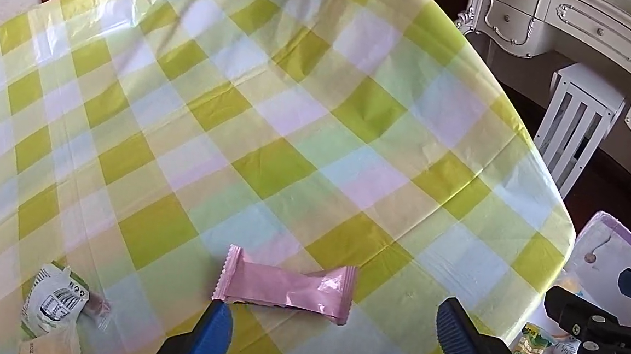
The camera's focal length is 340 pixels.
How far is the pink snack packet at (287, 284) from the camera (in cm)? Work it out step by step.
True span ≈ 8.2 cm
Edge pixels: (221, 271), (352, 297)
Span in the image = √((352 − 221)² + (297 − 271)²) = 134 px
Distance from the camera = focal length × true span ÷ span in the image = 340 × 8.2 ÷ 134 = 20.8 cm
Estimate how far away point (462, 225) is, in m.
0.256
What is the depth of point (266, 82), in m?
0.343
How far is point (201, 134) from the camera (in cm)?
30.5
